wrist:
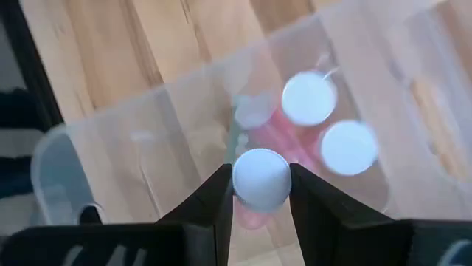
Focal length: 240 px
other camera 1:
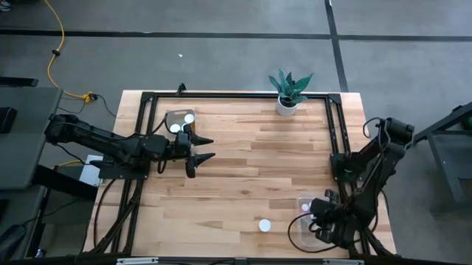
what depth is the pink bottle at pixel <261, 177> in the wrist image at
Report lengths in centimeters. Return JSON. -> {"value_cm": 9}
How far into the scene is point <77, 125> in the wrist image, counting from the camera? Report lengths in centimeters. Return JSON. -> {"value_cm": 20}
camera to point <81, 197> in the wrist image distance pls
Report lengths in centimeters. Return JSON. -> {"value_cm": 21}
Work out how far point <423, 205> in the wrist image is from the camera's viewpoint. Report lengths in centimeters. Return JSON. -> {"value_cm": 17}
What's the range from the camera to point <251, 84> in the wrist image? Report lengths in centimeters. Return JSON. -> {"value_cm": 19}
